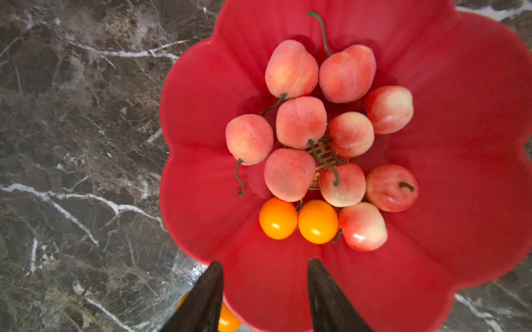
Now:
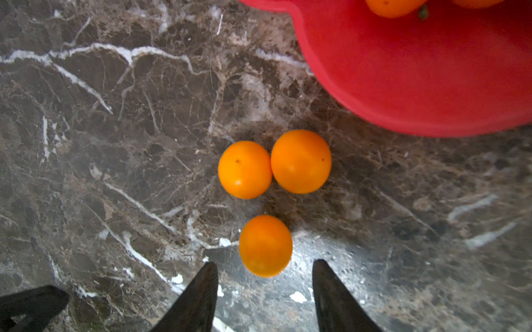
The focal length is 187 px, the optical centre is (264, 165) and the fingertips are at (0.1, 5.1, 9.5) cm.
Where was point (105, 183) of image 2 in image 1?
[86, 297]
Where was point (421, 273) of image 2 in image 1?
out of view
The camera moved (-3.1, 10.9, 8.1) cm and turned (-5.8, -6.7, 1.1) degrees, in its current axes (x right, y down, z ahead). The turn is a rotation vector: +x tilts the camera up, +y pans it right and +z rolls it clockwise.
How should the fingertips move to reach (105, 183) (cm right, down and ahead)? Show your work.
Same point in image 1: (86, 297)
Lens distortion: small, but non-square pixels can throw off triangulation
Estimated depth ≈ 17.1 cm
Right of the camera ≈ -14.7 cm
Down from the camera ≈ 1.5 cm
From the fingertips = (right, down, depth) - fingertips = (-14.7, 1.5, 17.1) - (0.1, 5.1, 9.5) = (-14.8, -3.6, 7.6) cm
Would closing now pinch that exact spot? no
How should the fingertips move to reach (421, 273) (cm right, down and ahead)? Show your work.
Same point in image 1: out of view, so can't triangulate
Estimated depth ≈ 10.9 cm
Right of the camera ≈ 9.2 cm
Down from the camera ≈ 5.9 cm
From the fingertips = (right, down, depth) - fingertips = (9.2, 5.9, 10.9) - (0.1, 5.1, 9.5) = (9.1, 0.8, 1.4) cm
Would closing now pinch that exact spot? no
